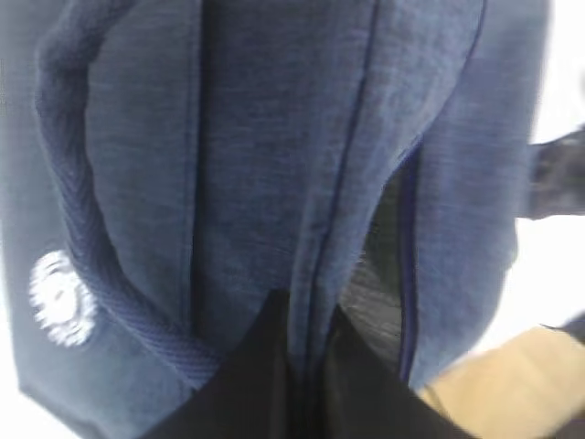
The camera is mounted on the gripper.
1. Estimate the distance between the camera and the surface at [409, 415]. [metres] Answer in JSON.
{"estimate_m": 0.066}
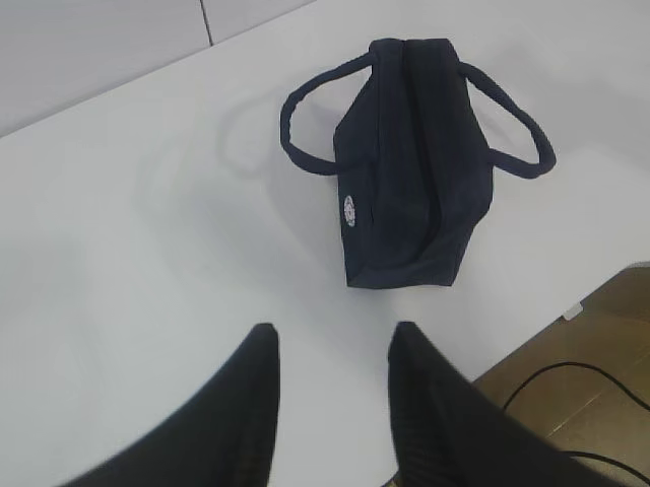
2. Estimate the distance between the camera and the surface at [567, 60]. [metres] Answer in JSON.
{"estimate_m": 0.705}
